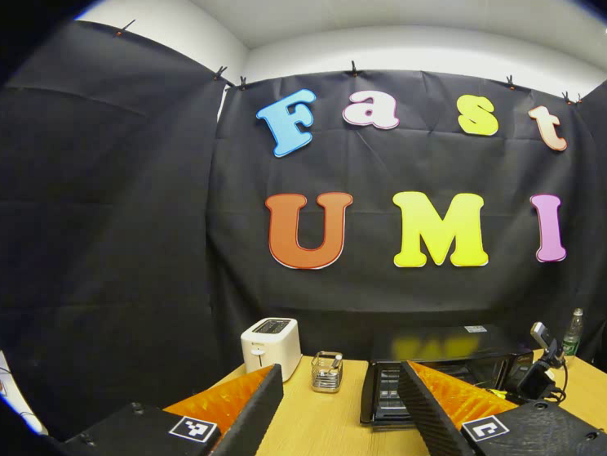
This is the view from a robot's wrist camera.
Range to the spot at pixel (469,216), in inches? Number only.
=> 30.8
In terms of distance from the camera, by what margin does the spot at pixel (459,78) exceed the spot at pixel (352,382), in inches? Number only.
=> 13.3
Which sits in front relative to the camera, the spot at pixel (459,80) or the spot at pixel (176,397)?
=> spot at pixel (176,397)
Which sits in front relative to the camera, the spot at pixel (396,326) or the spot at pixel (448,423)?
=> spot at pixel (448,423)
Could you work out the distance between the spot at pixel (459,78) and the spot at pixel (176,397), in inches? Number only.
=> 77.4
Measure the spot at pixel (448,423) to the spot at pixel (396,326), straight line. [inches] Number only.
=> 30.9
